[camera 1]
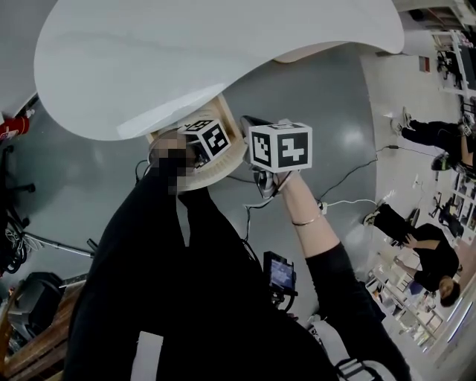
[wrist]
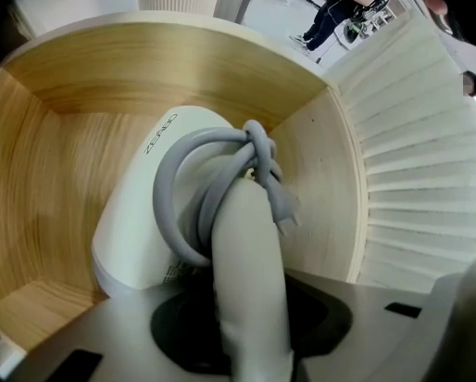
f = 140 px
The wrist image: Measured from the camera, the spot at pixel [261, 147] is 7.9 cm away.
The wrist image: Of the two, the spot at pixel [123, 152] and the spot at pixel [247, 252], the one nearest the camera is the spot at pixel [247, 252].
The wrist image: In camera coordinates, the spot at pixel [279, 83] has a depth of 8.3 cm.
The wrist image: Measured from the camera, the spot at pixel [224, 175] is 7.7 cm away.
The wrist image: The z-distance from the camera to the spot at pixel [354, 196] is 7.1 cm.
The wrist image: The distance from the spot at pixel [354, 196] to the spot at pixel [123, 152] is 19.3 cm.
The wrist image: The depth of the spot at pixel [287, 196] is 10.1 cm.
